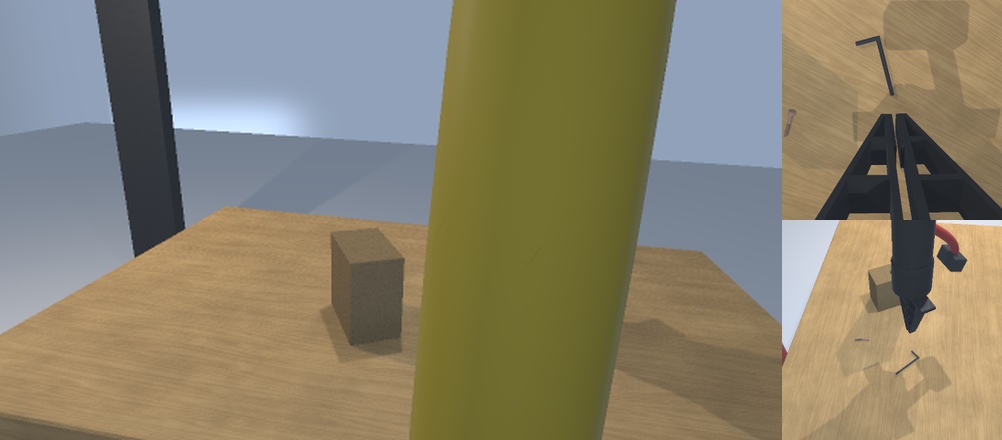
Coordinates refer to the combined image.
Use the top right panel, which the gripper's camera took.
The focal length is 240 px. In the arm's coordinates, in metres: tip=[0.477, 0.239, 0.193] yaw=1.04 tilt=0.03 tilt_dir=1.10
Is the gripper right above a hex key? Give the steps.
Hex key: at (882, 57)
Going straight down, the gripper lands at: (880, 61)
Error right in the picture ≈ 0.001 m
Error up in the picture ≈ 0.005 m
Picture right, in the arm's axes = (cos(yaw), sin(yaw)) = (cos(1.04), sin(1.04)) = (0.506, 0.862)
Picture up, in the arm's axes = (-sin(yaw), cos(yaw)) = (-0.862, 0.506)
Move = error right * picture right + error up * picture up = 0.001 * (0.506, 0.862) + 0.005 * (-0.862, 0.506) = (-0.004, 0.003) m
Goal = tip + move = (0.477, 0.239) + (-0.004, 0.003) = (0.473, 0.242) m
Length of the move = sqrt((-0.004)^2 + 0.003^2) = 0.005 m
Lined up (within 0.02 m)? 0.005 < 0.02, so yes
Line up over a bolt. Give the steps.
Bolt: at (791, 115)
Going straight down, the gripper lands at: (880, 61)
Error right in the picture ≈ -0.093 m
Error up in the picture ≈ -0.052 m
Picture right, in the arm's axes = (cos(yaw), sin(yaw)) = (cos(1.04), sin(1.04)) = (0.506, 0.862)
Picture up, in the arm's axes = (-sin(yaw), cos(yaw)) = (-0.862, 0.506)
Move = error right * picture right + error up * picture up = -0.093 * (0.506, 0.862) + (-0.052) * (-0.862, 0.506) = (-0.002, -0.106) m
Goal = tip + move = (0.477, 0.239) + (-0.002, -0.106) = (0.475, 0.133) m
Length of the move = sqrt((-0.002)^2 + (-0.106)^2) = 0.106 m
Lined up to begin with (within 0.02 m)? 0.106 >= 0.02, so no
